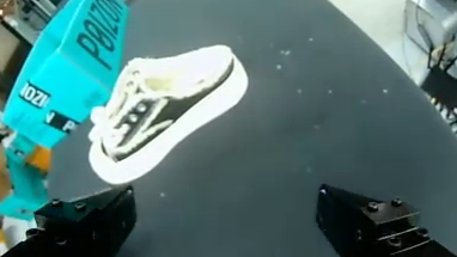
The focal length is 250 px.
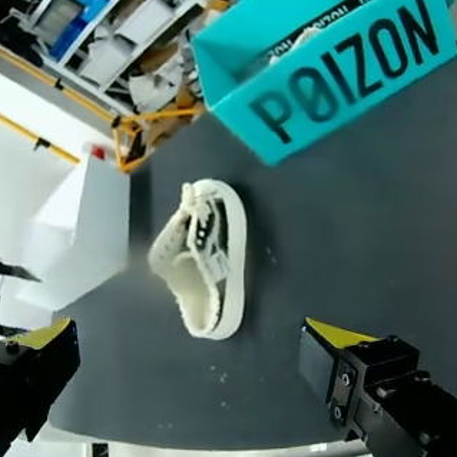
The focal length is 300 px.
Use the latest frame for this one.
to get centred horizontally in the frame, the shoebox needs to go left.
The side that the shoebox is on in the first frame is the left.
